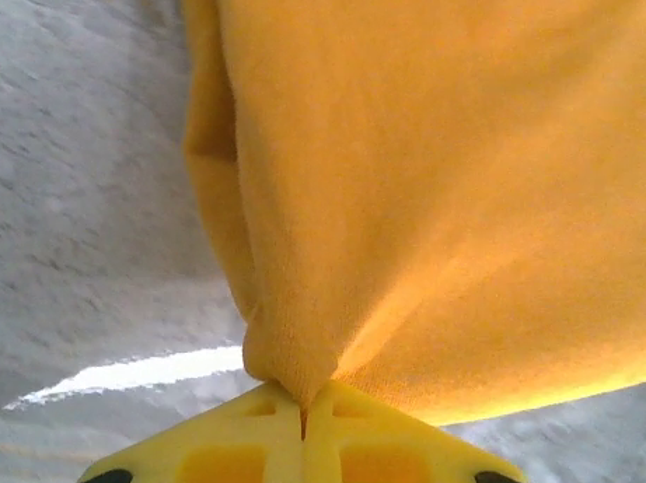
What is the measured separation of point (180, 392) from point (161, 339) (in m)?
0.015

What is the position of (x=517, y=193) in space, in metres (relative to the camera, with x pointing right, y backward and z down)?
(0.061, -0.174, -0.015)

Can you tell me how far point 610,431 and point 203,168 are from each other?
22.4 centimetres

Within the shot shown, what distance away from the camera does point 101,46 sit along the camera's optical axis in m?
0.119

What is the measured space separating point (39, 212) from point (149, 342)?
4.1cm

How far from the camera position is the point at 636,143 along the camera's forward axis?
0.667 feet

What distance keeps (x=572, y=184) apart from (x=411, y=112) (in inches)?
2.77

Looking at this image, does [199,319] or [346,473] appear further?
[199,319]

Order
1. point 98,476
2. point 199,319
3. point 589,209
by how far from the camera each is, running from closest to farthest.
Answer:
point 98,476 < point 199,319 < point 589,209

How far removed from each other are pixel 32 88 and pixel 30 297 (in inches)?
1.80

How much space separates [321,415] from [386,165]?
0.081 metres

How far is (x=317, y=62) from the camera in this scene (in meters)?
0.129

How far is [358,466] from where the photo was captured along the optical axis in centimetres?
7.3

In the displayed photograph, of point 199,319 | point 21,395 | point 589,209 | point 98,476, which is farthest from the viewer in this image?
point 589,209

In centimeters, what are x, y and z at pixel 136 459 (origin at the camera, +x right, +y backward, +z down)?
(-2.2, -6.6, 2.6)

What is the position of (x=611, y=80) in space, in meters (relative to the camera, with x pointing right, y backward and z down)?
(0.101, -0.194, -0.057)

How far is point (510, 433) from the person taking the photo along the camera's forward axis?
217 mm

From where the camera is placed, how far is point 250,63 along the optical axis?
115 millimetres

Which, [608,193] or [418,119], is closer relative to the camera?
[418,119]

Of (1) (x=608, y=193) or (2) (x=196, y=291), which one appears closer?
(2) (x=196, y=291)

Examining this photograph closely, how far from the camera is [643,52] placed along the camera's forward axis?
0.203 meters

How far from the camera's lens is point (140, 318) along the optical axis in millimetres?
133

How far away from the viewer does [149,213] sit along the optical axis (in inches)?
5.14
